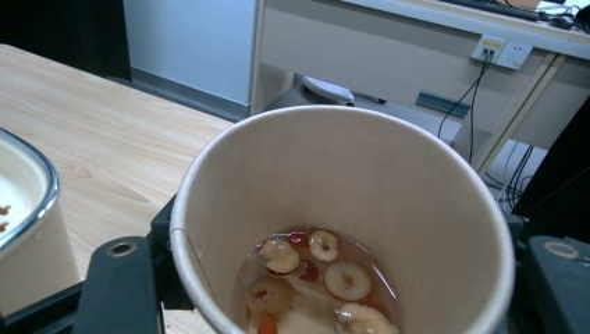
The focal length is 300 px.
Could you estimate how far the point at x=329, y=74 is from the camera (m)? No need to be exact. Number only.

1.4

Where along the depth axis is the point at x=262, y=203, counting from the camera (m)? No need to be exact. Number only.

0.1

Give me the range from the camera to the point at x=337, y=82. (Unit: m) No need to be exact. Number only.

1.4

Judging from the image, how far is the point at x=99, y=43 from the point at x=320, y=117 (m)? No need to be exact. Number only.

1.7

